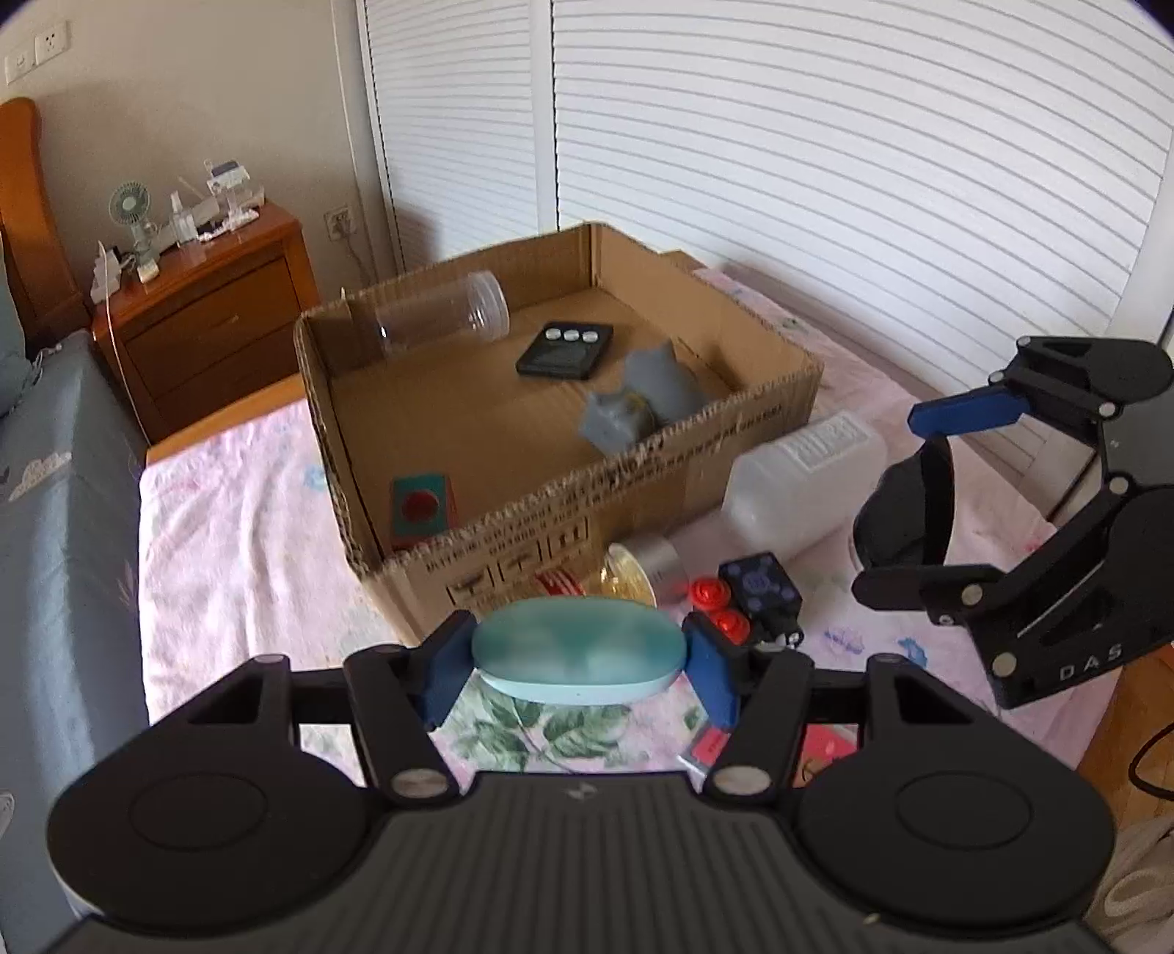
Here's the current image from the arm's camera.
> I need the length of the pale green oval computer mouse @ (x=564, y=650). Report lengths in centimetres.
5.3 centimetres
> Would you mind estimating how wide the pale green oval computer mouse @ (x=564, y=650) is in centimetres?
2.7 centimetres
> Which one is deeper in the image, the pale green oval computer mouse @ (x=564, y=650) or the white translucent bottle @ (x=800, y=485)?
The white translucent bottle
